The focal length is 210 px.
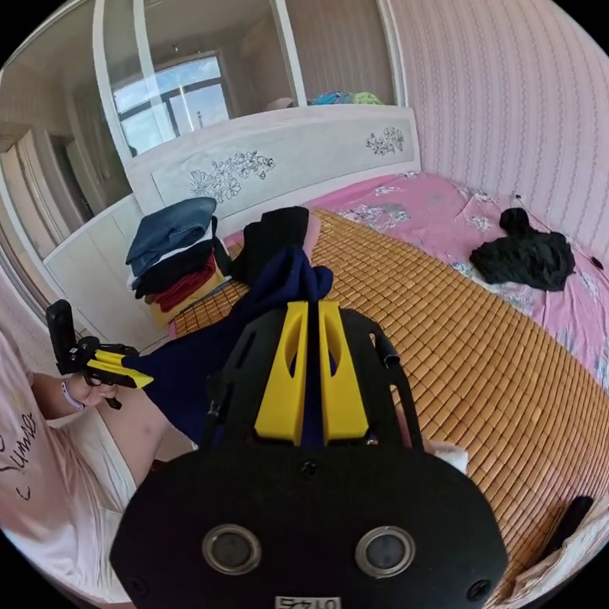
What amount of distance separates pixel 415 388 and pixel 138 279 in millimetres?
890

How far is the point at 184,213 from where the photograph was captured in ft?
2.004

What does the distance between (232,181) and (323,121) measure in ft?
1.944

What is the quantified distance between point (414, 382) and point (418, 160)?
5.472ft

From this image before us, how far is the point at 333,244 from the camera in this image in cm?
81.6

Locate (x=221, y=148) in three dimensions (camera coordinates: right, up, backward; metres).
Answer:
(-0.383, 0.710, -0.780)

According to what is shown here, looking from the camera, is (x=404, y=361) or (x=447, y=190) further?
(x=447, y=190)

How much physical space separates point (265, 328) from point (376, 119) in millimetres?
1550

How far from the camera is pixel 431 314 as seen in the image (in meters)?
0.521

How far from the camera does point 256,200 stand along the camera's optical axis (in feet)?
3.285

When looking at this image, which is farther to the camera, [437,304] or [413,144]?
[413,144]

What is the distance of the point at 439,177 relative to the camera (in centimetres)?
124.0

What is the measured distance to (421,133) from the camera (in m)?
1.148

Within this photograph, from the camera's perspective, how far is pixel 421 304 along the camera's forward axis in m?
0.547

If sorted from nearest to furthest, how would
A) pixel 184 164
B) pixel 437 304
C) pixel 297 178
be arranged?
pixel 437 304, pixel 184 164, pixel 297 178

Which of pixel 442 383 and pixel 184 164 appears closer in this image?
pixel 442 383

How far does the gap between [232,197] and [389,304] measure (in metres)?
0.877

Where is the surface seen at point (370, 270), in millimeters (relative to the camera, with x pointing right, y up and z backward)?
(218, 112, -677)

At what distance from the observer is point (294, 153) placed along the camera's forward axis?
36.86 inches

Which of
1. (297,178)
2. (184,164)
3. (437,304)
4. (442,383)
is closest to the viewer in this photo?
(442,383)

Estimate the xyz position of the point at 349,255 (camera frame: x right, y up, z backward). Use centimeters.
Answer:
(16.1, 17.5, -74.9)

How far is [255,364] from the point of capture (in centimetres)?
7.9

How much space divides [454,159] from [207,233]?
5.483 feet
